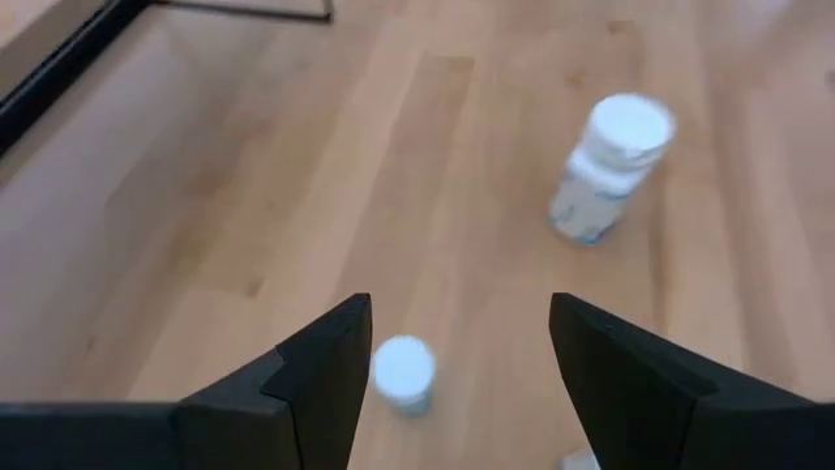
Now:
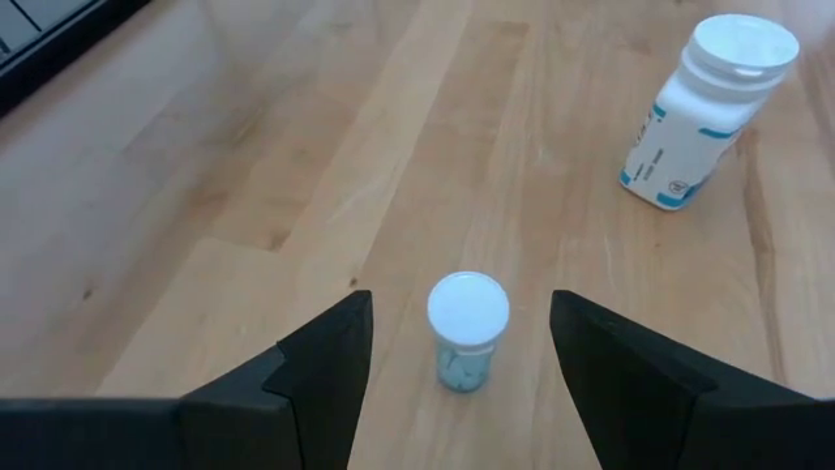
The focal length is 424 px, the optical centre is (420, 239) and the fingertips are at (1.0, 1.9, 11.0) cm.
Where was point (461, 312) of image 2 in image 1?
[399, 370]
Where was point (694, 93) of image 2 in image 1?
[595, 162]
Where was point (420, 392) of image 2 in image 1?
[377, 420]
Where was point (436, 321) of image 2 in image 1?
[379, 379]
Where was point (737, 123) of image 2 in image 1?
[628, 188]
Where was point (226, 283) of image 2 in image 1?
[212, 329]
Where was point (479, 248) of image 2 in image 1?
[428, 287]
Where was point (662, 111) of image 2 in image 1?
[571, 175]
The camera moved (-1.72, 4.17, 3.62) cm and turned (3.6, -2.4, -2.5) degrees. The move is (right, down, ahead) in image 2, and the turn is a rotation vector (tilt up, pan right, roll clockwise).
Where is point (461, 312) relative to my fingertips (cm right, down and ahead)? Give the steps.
Match in image 1: (399, 370)
Lens distortion: small
Corrected for the turn = (399, 370) rotated by (-3.6, 2.4, 2.5) degrees = (410, 399)
Shift in y = 399 - 312 = 87 px
Pixels from centre = 399 - 239 = 160 px
Depth = (focal length * move down - pixels from centre * move ahead) / shift = (424 * 4.17 - 160 * 3.62) / 87 = (1768.08 - 579.2) / 87 = 1188.88 / 87 = 13.7 cm
Right of the camera = (x - centre x) * depth / focal length = (461 - 420) * 13.7 / 424 = 1.3 cm
Down from the camera = (y - centre y) * depth / focal length = (312 - 239) * 13.7 / 424 = 2.4 cm
Offset = (right, down, depth) - fingertips = (1.3, 2.4, 13.7) - (1.0, 1.9, 11.0) = (0.3, 0.5, 2.7) cm
Would closing now pinch that exact spot? no
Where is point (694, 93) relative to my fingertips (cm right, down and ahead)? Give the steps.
Match in image 1: (595, 162)
Lens distortion: small
Corrected for the turn = (595, 162) rotated by (-3.6, 2.4, 2.5) degrees = (617, 196)
Shift in y = 196 - 93 = 103 px
Pixels from centre = 196 - 239 = -43 px
Depth = (focal length * move down - pixels from centre * move ahead) / shift = (424 * 4.17 - (-43) * 3.62) / 103 = (1768.08 - (-155.66)) / 103 = 1923.74 / 103 = 18.7 cm
Right of the camera = (x - centre x) * depth / focal length = (694 - 420) * 18.7 / 424 = 12.1 cm
Down from the camera = (y - centre y) * depth / focal length = (93 - 239) * 18.7 / 424 = -6.4 cm
Offset = (right, down, depth) - fingertips = (12.1, -6.4, 18.7) - (1.0, 1.9, 11.0) = (11.1, -8.3, 7.7) cm
Would closing now pinch that exact spot? no
